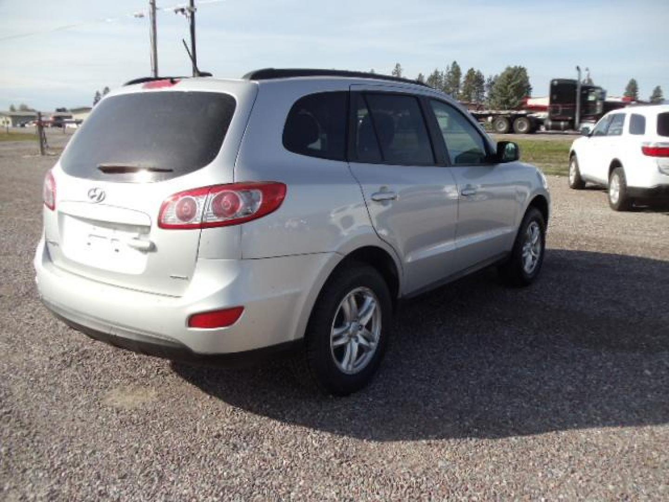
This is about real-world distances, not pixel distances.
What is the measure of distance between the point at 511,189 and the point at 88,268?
3.47m

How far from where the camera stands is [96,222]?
10.00 feet

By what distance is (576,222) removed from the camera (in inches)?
358

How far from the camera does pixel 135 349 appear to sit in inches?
116

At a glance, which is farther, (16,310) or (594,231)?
(594,231)

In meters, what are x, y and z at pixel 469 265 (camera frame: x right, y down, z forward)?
(1.04, 0.11, 4.66)

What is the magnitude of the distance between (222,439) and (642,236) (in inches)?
274

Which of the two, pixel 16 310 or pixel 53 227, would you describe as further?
pixel 16 310

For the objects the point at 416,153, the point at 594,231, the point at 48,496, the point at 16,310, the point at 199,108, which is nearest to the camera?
the point at 48,496

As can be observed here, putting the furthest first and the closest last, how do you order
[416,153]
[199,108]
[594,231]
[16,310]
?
[594,231] > [16,310] > [416,153] > [199,108]

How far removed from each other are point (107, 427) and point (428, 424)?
164 cm

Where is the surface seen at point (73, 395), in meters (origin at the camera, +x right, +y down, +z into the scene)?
(-1.47, 0.81, 3.40)

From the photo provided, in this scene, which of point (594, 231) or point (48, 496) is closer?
point (48, 496)

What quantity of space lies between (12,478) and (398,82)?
318 cm

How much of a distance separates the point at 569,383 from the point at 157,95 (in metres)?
2.89

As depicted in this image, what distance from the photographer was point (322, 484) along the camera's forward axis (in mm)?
2645

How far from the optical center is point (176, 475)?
2.69 m

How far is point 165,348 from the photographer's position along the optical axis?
2.84 metres

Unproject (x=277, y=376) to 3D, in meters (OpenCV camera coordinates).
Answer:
(-0.35, 0.76, 3.69)

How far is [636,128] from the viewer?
9969mm

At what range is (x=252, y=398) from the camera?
135 inches

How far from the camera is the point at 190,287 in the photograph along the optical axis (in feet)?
9.11

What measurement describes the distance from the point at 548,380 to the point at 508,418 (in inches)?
23.6
